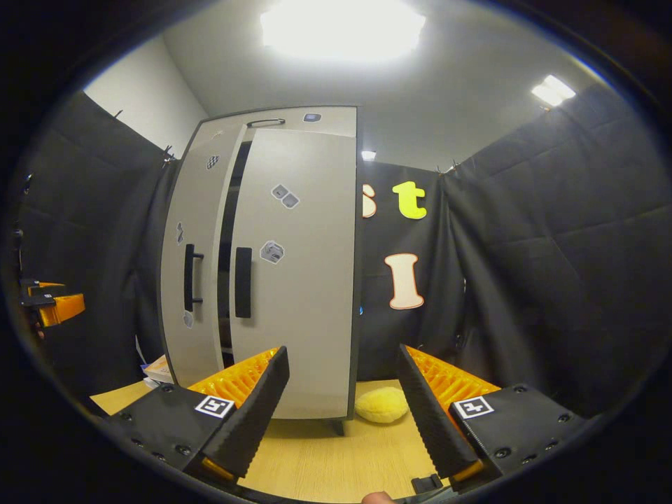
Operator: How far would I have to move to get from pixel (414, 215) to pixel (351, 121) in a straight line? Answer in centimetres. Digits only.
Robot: 74.7
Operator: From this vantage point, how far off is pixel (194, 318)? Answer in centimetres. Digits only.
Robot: 41.6
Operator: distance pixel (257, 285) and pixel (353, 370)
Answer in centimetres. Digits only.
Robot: 29.0
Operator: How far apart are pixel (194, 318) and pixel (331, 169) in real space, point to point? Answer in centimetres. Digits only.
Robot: 50.1
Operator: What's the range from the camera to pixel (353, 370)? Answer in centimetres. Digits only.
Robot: 41.6
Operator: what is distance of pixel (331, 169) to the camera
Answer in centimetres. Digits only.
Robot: 48.2
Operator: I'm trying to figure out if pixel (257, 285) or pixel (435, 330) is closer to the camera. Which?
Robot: pixel (257, 285)
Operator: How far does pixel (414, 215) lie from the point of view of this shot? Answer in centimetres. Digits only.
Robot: 114.4
